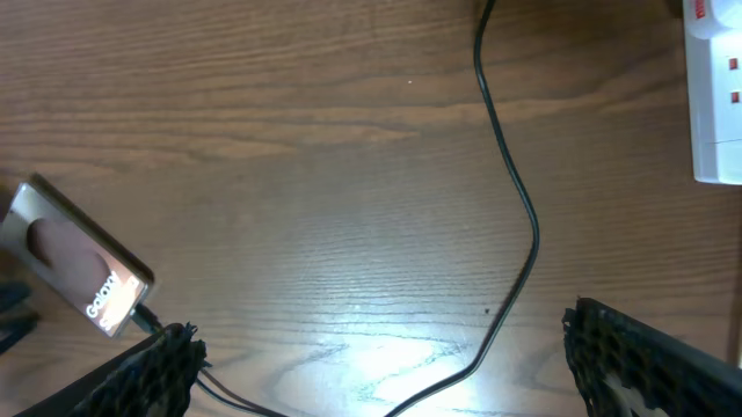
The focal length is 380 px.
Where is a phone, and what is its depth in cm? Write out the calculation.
Pixel: (52, 236)
Opposite edges: (48, 283), (98, 225)
Span in the image = sqrt((98 - 48)^2 + (283 - 225)^2) = 77 px
Actual span: about 7.8 cm
Depth = focal length * actual span / span in the image = 380 * 7.8 / 77 = 38.5 cm
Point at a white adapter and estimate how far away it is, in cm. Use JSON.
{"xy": [725, 168], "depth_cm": 25.4}
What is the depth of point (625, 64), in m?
0.280
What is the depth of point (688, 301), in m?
0.289
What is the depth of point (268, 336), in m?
0.346
